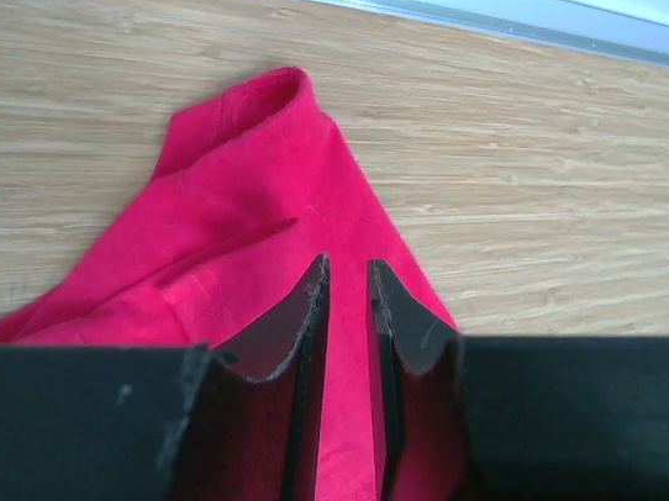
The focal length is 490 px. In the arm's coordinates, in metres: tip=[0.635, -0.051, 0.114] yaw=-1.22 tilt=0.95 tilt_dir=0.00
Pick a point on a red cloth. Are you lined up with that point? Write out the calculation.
Red cloth: pixel (257, 189)
Going straight down, the gripper lands at: (274, 246)
Offset right in the picture ≈ -0.008 m
Offset up in the picture ≈ 0.027 m
Picture right, in the arm's axes = (cos(yaw), sin(yaw)) = (cos(-1.22), sin(-1.22)) = (0.344, -0.939)
Picture up, in the arm's axes = (-sin(yaw), cos(yaw)) = (0.939, 0.344)
Move = offset right × picture right + offset up × picture up = -0.008 × (0.344, -0.939) + 0.027 × (0.939, 0.344) = (0.023, 0.017) m
New position = tip + move = (0.635, -0.051) + (0.023, 0.017) = (0.658, -0.034) m
Distance to move = √(0.023² + 0.017²) = 0.029 m
Lined up (within 0.02 m)? 0.029 ≥ 0.02, so no
